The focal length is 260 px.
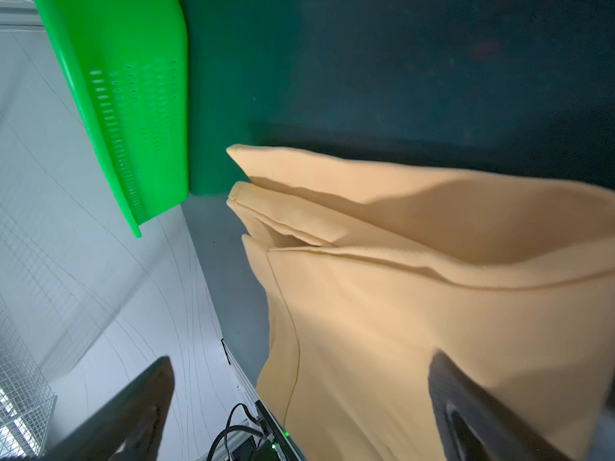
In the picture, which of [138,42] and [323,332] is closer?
[323,332]

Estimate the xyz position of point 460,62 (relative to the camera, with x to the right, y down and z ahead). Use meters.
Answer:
(0.046, -0.048, 0.079)

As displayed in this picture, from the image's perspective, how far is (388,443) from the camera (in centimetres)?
15.5

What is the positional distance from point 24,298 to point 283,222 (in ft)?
2.045

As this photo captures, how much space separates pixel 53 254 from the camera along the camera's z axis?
0.484 metres

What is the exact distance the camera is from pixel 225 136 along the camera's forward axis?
0.780ft

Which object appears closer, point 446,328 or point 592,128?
point 592,128

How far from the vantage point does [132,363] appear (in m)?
0.598

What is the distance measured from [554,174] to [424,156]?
36mm

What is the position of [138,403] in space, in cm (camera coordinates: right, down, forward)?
(-4.8, 4.6, 7.3)

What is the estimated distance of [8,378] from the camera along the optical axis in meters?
0.475

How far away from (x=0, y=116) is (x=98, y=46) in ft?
1.478

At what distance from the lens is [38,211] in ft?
1.518

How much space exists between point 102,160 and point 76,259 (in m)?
0.403

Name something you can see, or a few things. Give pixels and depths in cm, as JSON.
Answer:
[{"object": "green plastic basket", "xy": [132, 100], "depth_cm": 21.8}]

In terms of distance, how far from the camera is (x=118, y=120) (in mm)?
222

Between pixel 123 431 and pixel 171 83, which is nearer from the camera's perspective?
pixel 123 431

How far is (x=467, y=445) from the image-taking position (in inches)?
3.23
